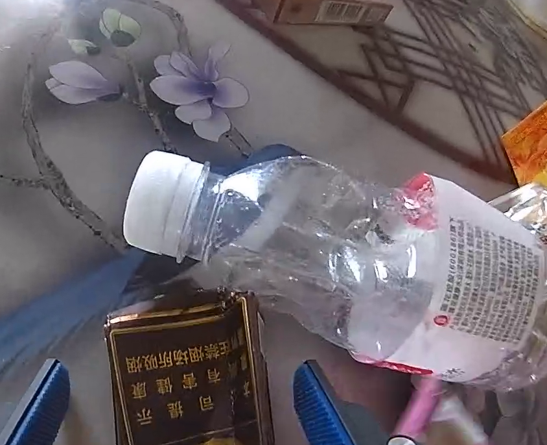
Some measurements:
**Question:** Depth estimate for pixel (277,351), please.
(A) 134 millimeters
(B) 395 millimeters
(C) 230 millimeters
**Answer:** A

**Question:** Range to pixel (438,148)?
(A) 130 millimeters
(B) 214 millimeters
**Answer:** B

**Question:** What distance is there between pixel (55,168) and pixel (438,148)?
(A) 93 millimeters
(B) 196 millimeters
**Answer:** B

**Question:** In the actual world, pixel (245,202) is how far from pixel (249,66)?
(A) 103 millimeters
(B) 163 millimeters
(C) 256 millimeters
**Answer:** A

**Question:** Could you check if pixel (245,202) is closer to the camera than 200 millimeters?
(A) No
(B) Yes
**Answer:** B

